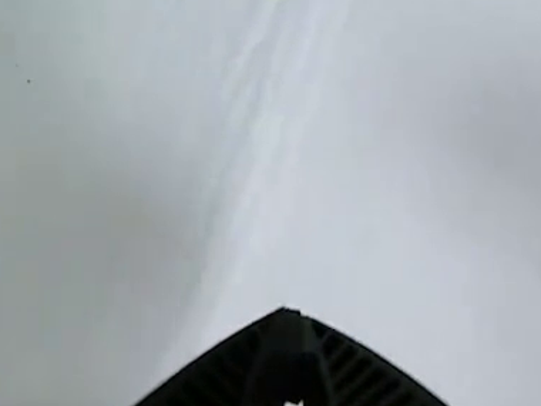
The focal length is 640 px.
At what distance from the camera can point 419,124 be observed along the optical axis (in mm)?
224

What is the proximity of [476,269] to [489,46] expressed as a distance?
8.1 cm

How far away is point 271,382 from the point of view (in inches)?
4.55

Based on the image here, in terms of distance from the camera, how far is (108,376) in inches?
8.66

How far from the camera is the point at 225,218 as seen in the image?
0.23m

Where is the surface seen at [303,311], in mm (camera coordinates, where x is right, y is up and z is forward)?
(11, -37, 215)

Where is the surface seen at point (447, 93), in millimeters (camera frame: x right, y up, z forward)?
(63, 39, 225)

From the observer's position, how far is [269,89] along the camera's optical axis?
0.23m

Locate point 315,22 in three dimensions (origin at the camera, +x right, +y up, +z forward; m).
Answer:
(0.017, 0.066, 0.239)

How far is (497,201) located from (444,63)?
0.175 ft

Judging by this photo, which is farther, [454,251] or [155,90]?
[155,90]

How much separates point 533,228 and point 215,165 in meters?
0.11

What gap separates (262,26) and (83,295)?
0.12m

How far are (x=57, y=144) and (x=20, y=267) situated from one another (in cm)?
4.5

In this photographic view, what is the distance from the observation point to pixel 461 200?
0.708ft

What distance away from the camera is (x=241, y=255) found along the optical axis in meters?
0.22

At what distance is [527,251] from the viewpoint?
0.21m

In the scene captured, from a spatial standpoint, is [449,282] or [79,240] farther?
[79,240]

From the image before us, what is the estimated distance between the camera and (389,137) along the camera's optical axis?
0.23 meters

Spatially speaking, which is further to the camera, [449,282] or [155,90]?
[155,90]

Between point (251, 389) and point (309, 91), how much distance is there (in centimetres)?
14.5
